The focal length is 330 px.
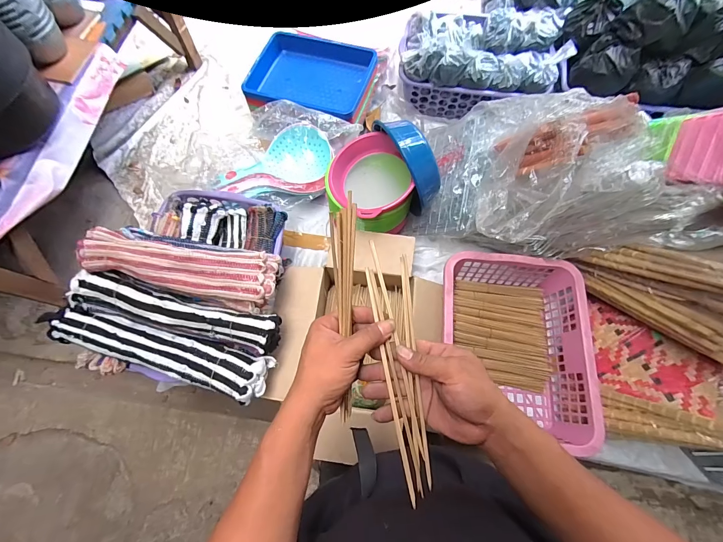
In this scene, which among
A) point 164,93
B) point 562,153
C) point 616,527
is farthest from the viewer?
point 164,93

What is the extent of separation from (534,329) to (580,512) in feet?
2.029

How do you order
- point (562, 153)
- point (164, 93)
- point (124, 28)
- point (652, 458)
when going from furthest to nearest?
point (164, 93) > point (124, 28) > point (652, 458) > point (562, 153)

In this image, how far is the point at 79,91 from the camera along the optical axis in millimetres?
1106

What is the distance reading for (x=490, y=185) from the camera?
71.3 cm

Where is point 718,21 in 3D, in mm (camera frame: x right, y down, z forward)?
(793, -554, 728)

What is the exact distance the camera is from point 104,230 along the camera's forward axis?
65.8cm

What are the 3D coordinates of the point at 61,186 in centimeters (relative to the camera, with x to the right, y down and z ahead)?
(-98.3, -27.7, 107.4)

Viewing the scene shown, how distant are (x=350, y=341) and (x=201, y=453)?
46.51 inches

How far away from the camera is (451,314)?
72.9 cm

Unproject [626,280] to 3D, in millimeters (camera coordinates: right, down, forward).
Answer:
(547, 20, 675)

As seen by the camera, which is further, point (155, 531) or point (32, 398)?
point (32, 398)

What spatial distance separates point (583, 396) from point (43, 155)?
5.371 ft

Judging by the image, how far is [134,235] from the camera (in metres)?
0.714

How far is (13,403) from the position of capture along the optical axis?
121.6cm

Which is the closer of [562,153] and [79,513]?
[562,153]

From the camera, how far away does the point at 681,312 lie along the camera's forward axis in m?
0.584

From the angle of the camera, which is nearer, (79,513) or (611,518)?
(611,518)

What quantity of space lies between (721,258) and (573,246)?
0.223 meters

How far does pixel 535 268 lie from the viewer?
2.539ft

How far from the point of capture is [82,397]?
125.0 centimetres

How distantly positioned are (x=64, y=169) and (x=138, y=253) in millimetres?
772

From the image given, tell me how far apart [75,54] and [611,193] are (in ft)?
5.369
